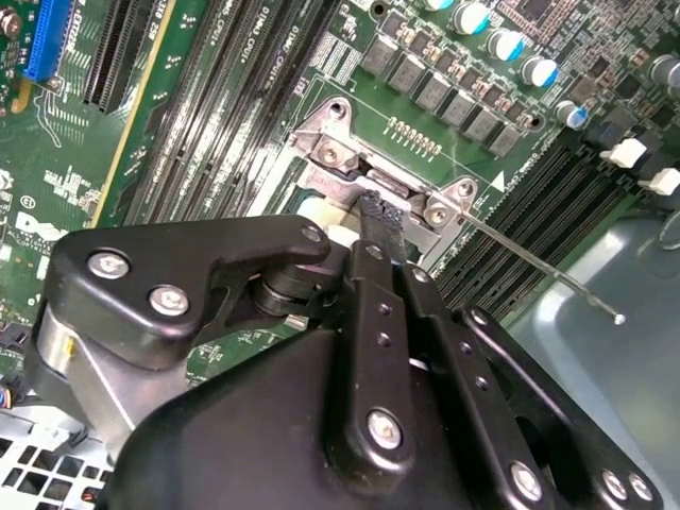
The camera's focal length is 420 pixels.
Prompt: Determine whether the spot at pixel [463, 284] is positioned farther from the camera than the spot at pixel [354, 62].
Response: Yep

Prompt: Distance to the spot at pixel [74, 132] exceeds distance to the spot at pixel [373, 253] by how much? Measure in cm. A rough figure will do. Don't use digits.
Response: Two centimetres

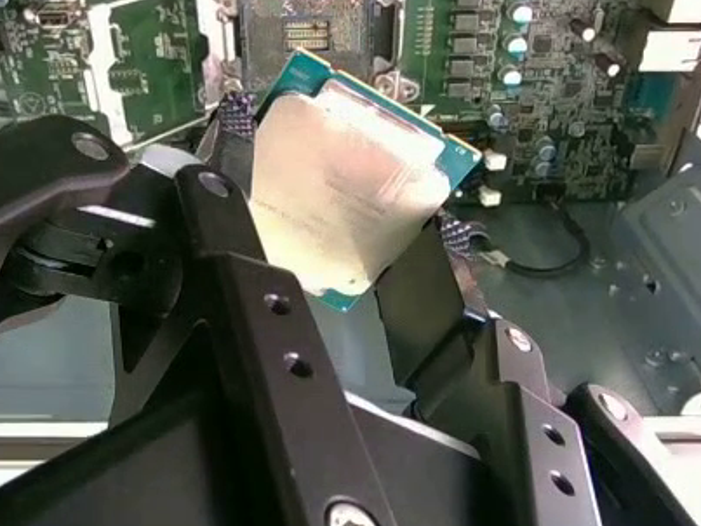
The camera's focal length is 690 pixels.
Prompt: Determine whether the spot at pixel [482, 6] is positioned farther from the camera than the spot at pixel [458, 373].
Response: Yep

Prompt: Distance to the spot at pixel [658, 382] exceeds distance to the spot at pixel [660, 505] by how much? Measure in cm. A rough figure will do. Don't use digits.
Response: Sixteen centimetres

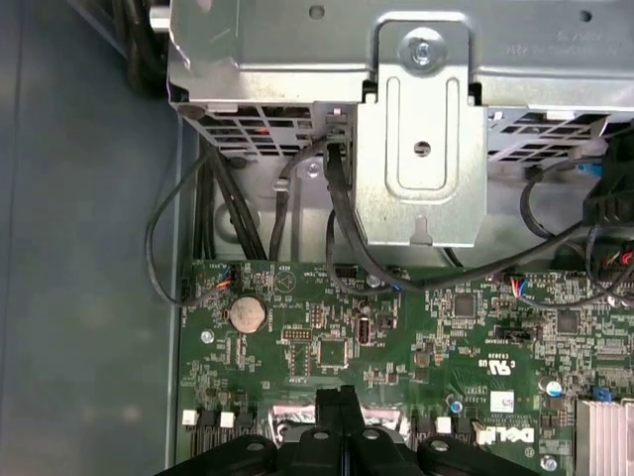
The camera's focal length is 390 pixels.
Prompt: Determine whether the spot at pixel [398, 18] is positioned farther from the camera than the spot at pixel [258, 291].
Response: Nope

